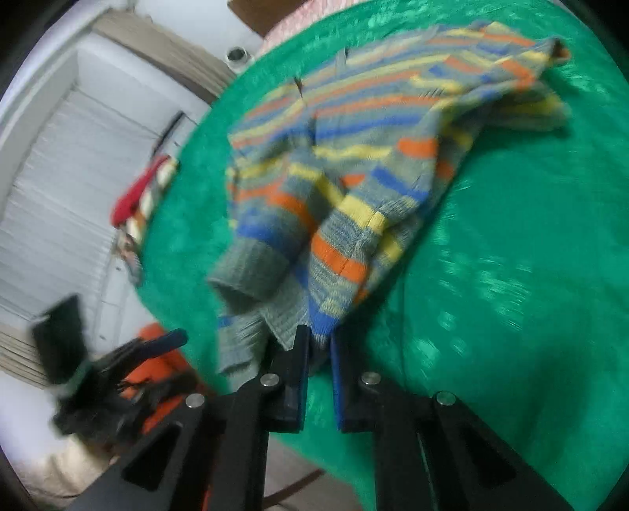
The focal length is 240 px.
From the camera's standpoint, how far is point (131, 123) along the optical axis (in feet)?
5.09

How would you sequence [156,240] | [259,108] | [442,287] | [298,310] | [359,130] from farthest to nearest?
[156,240], [259,108], [359,130], [298,310], [442,287]

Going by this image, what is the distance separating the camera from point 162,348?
0.487ft

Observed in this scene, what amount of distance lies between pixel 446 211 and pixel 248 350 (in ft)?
0.43

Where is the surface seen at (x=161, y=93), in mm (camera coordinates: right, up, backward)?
(-1369, 1548, -1387)

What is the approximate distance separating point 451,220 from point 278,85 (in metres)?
0.46

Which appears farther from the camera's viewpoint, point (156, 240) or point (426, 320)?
point (156, 240)

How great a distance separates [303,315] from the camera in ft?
0.42

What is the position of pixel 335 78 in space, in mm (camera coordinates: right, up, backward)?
(23, 247, -245)

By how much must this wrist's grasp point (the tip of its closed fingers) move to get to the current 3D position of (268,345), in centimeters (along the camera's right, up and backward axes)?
(-3.0, -0.7, -0.7)

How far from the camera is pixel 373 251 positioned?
0.383 feet

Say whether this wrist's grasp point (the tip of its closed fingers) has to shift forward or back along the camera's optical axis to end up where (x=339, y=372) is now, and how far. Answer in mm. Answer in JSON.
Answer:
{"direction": "back", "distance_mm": 45}

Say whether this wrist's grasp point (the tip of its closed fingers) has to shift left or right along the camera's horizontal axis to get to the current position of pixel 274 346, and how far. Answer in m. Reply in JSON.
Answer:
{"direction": "left", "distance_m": 0.027}

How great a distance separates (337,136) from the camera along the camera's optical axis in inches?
7.12

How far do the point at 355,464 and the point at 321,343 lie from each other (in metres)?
0.08

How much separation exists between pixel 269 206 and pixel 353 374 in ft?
0.32

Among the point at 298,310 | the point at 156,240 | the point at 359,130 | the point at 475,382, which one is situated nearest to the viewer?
the point at 475,382

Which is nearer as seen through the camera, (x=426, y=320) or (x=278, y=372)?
(x=278, y=372)

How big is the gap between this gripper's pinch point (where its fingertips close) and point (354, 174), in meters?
0.11

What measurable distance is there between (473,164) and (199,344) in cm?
28.2

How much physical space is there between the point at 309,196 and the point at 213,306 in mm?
154

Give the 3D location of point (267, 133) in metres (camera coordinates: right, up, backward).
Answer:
(-0.063, 0.169, -0.266)

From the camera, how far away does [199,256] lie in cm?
27.8

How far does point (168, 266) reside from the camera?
1.165 ft

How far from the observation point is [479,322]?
91mm

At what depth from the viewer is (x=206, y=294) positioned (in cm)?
24.1
